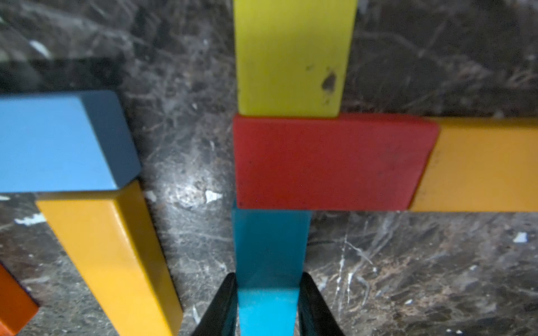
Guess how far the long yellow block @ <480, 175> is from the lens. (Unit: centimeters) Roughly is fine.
6 centimeters.
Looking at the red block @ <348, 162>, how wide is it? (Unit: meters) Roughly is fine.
0.03 meters.
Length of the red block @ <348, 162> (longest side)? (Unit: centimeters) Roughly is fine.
6 centimeters.
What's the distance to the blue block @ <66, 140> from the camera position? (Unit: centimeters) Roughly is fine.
6 centimeters.
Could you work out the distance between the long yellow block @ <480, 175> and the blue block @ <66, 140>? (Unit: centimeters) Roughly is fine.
13 centimeters.
